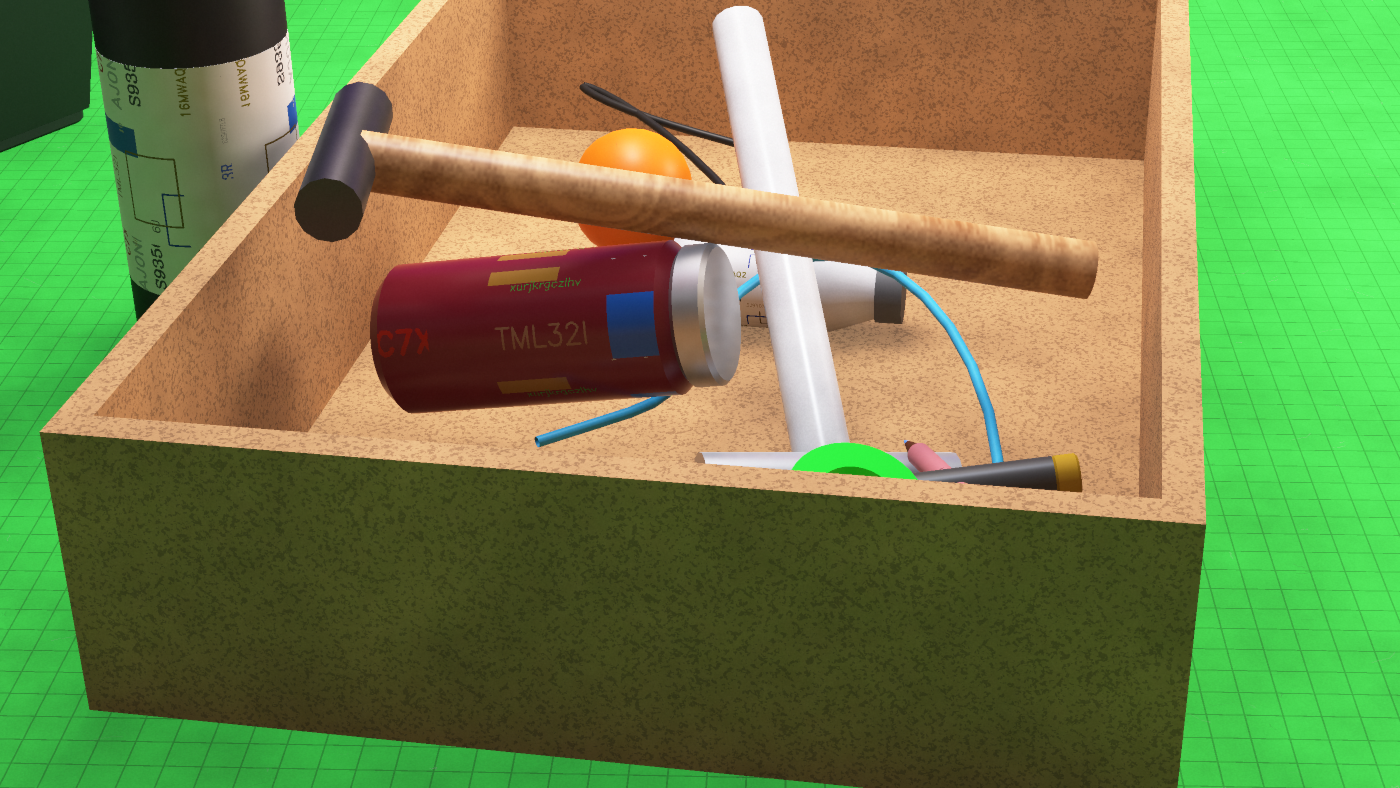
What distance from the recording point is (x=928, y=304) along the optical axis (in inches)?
40.08

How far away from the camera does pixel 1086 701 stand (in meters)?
0.76

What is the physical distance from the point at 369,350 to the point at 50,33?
36.3 centimetres

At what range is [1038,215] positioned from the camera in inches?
47.94

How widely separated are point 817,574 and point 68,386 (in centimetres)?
46.7

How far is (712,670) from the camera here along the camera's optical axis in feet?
2.56

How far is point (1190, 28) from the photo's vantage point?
4.877 feet

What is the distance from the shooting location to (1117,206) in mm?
1227

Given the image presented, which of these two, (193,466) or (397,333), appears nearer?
(193,466)

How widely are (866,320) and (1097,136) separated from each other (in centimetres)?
26.7

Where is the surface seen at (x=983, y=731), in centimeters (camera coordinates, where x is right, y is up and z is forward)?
(9.8, -11.6, 77.3)

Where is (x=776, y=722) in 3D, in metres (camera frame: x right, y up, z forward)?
(0.027, -0.115, 0.787)

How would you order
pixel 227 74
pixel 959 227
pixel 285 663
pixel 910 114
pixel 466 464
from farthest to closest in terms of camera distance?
1. pixel 910 114
2. pixel 227 74
3. pixel 959 227
4. pixel 285 663
5. pixel 466 464

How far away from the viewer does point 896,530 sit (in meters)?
0.74

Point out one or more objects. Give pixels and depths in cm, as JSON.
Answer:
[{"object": "hammer", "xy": [661, 206], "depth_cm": 92.0}]

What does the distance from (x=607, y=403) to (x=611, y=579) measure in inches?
10.83

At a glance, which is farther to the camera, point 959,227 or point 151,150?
point 151,150

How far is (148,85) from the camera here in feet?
3.31
